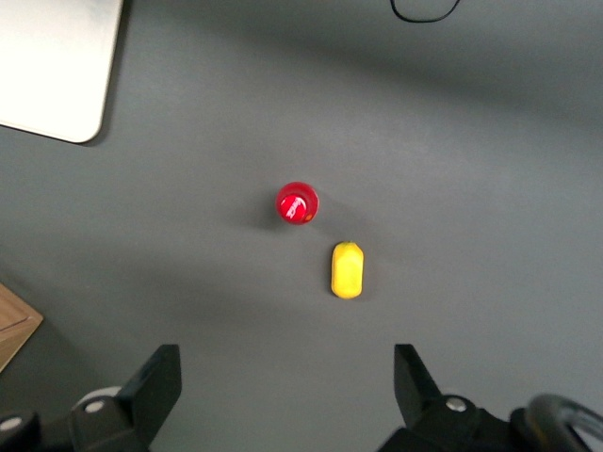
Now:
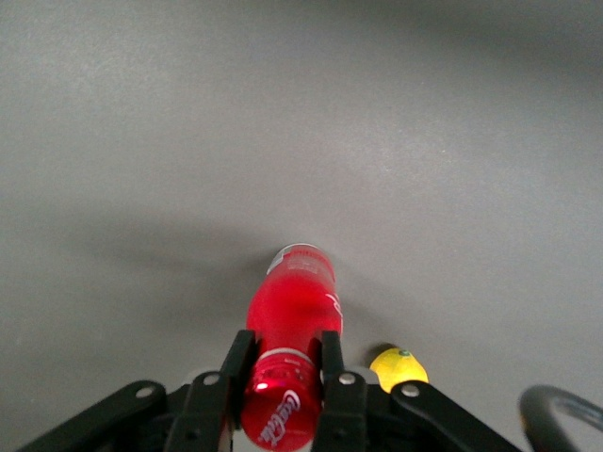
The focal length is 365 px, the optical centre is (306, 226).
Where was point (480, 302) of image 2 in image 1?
[392, 220]
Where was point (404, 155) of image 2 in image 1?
[347, 139]
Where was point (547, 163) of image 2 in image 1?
[426, 143]
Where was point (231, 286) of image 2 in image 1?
[254, 212]
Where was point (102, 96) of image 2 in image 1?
[186, 109]
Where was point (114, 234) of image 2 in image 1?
[191, 184]
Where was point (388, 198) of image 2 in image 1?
[339, 162]
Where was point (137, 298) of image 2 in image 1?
[202, 219]
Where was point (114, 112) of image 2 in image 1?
[192, 118]
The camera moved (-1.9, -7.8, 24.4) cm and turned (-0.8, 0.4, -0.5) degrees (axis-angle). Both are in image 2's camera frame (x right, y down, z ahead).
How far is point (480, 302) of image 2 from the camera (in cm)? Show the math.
Match in image 1: (392, 220)
Lens distortion: small
With the camera's turn undone = (392, 220) rotated by (0.8, -0.4, 0.5) degrees = (389, 216)
Parallax in x = 389 − 480 = -91 px
Pixels from centre = 389 − 306 = 83 px
Depth = (focal length × move right − pixels from centre × move ahead) / parallax = (365 × (-1.9) − 83 × 24.4) / (-91) = (-693.5 − 2025.2) / (-91) = -2718.7 / (-91) = 29.9 cm
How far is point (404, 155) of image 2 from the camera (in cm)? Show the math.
Match in image 1: (347, 139)
Lens distortion: small
With the camera's turn undone = (347, 139) rotated by (0.8, -0.4, 0.5) degrees = (345, 134)
Parallax in x = 345 − 404 = -59 px
Pixels from centre = 345 − 306 = 39 px
Depth = (focal length × move right − pixels from centre × move ahead) / parallax = (365 × (-1.9) − 39 × 24.4) / (-59) = (-693.5 − 951.6) / (-59) = -1645.1 / (-59) = 27.9 cm
